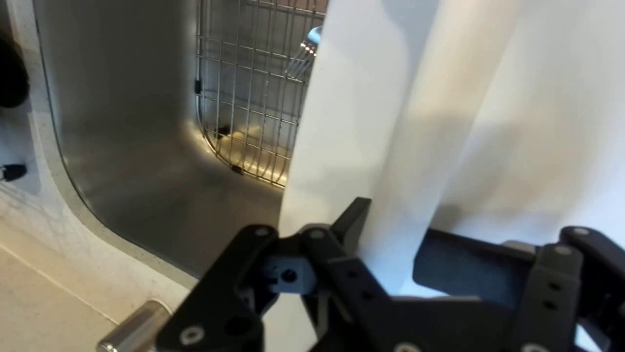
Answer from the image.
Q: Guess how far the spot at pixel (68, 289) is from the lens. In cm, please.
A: 49.9
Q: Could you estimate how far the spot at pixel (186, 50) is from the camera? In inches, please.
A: 21.4
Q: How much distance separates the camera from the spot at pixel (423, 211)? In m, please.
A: 0.132
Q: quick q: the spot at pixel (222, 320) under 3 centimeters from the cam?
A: No.
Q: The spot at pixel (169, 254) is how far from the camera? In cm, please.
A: 41.8
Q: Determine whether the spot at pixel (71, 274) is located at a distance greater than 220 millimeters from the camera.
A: Yes.
